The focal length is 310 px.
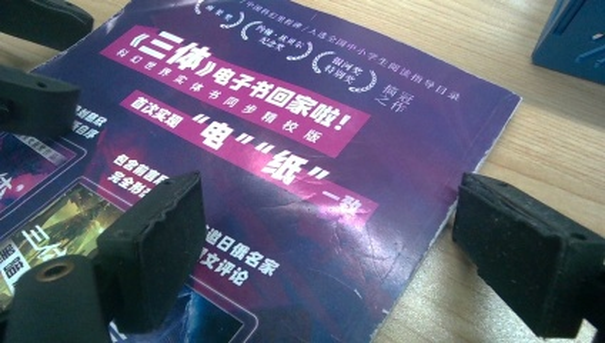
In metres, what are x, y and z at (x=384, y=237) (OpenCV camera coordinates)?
(0.025, 0.020, 0.094)

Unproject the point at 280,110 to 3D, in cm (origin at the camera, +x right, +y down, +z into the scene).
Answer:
(-0.8, -2.4, 12.2)

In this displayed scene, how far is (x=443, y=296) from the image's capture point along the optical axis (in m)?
0.092

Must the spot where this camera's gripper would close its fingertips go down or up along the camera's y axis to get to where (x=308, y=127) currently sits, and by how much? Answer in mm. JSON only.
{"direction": "up", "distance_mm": 23}

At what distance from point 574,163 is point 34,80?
0.194 meters

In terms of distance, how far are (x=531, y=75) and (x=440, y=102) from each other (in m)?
0.049

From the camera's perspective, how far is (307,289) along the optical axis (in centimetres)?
8.9

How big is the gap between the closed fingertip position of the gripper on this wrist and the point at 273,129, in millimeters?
30

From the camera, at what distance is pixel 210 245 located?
9.8 centimetres

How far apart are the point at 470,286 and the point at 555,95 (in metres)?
0.089

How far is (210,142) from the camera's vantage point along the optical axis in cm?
11.7

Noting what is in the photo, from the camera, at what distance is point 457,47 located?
0.143 metres

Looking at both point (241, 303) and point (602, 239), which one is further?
point (241, 303)

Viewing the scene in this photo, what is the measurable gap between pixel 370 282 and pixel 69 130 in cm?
12.9

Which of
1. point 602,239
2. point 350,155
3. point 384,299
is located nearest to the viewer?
point 602,239

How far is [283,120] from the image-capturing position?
119 mm

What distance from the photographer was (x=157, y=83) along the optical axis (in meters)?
0.136

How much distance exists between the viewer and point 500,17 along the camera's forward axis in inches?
5.93

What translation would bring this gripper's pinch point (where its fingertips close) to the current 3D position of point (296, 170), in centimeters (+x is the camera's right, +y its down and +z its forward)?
(-1.1, -0.7, -0.5)

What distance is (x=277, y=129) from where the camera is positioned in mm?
117

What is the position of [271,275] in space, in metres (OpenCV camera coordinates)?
(-0.009, 0.031, 0.092)

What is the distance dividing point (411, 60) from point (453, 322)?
98 millimetres

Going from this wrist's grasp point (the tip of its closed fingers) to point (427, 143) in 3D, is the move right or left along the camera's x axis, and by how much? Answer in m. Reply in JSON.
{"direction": "right", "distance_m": 0.035}

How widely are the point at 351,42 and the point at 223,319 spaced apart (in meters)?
0.120

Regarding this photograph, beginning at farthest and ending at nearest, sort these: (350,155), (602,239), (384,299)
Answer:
1. (350,155)
2. (384,299)
3. (602,239)

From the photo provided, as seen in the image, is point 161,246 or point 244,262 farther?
point 244,262
